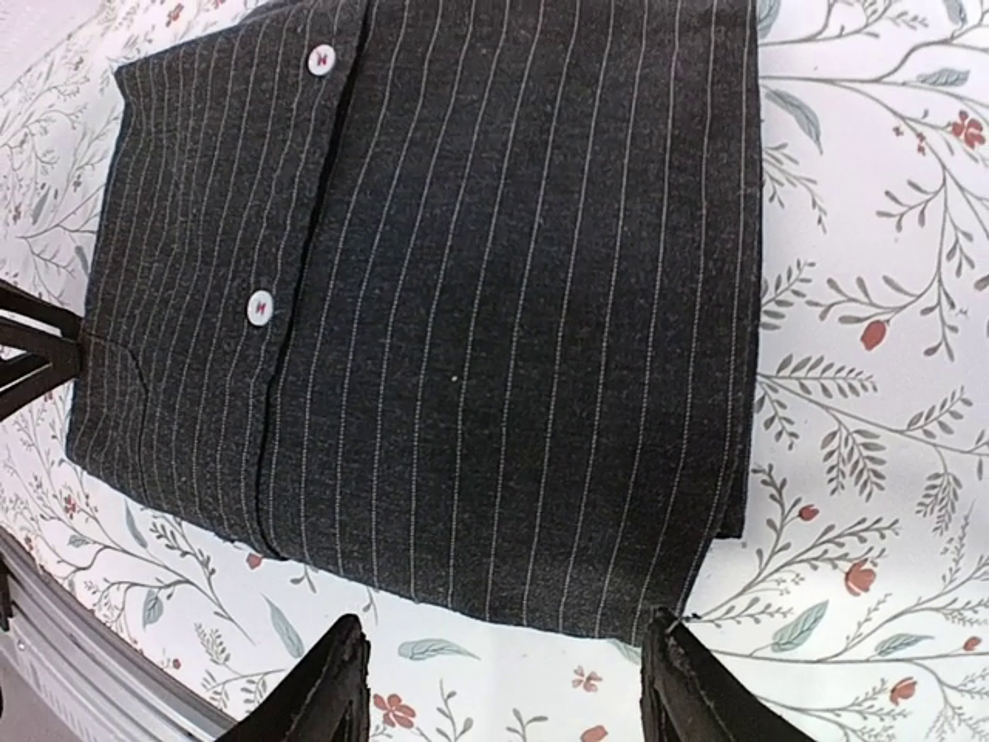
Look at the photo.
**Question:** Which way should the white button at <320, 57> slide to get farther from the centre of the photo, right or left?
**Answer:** left

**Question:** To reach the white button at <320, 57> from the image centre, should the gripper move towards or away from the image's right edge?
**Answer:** away from

